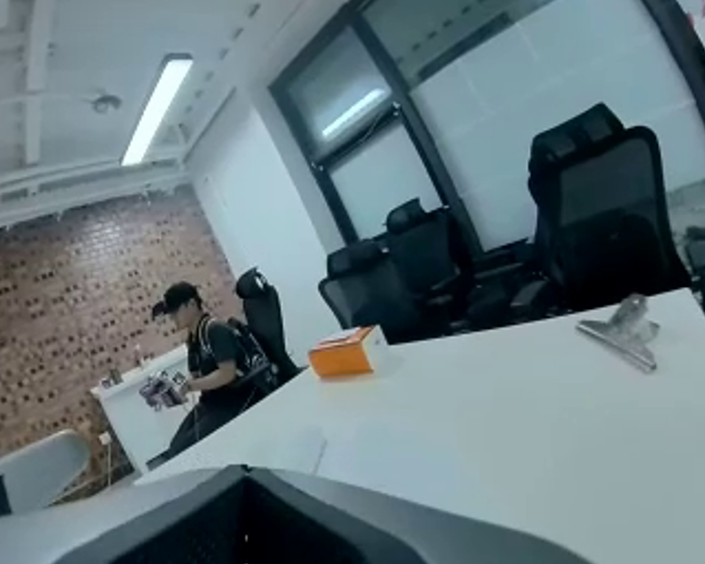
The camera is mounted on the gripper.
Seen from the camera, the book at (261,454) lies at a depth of 0.46 metres.
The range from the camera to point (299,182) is 2.58 metres.
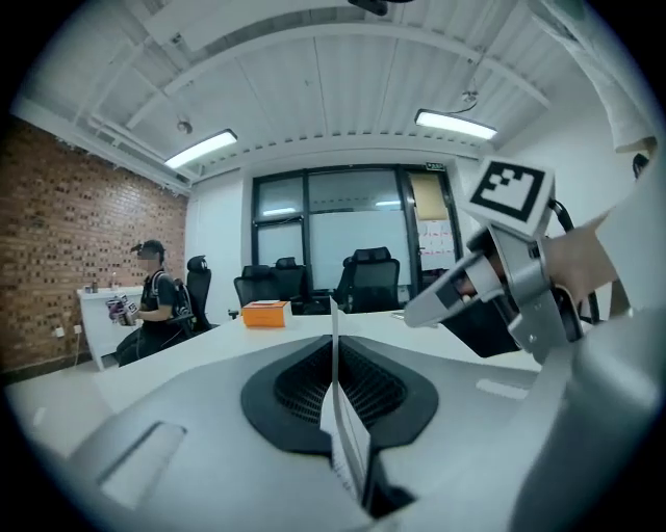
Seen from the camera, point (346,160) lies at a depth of 2.24 metres.
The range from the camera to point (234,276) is 2.06 metres.
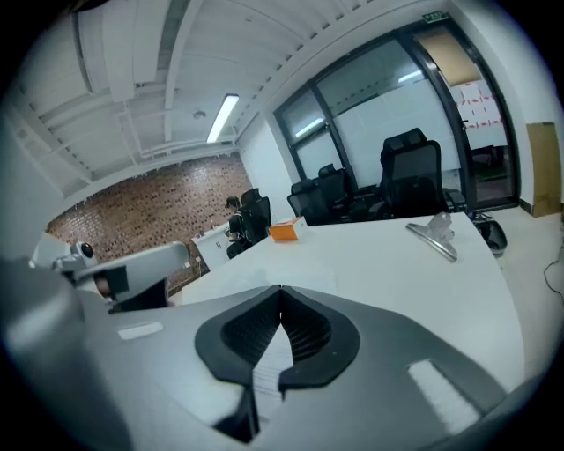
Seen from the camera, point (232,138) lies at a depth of 2.68 metres.
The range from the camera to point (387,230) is 0.32 metres.
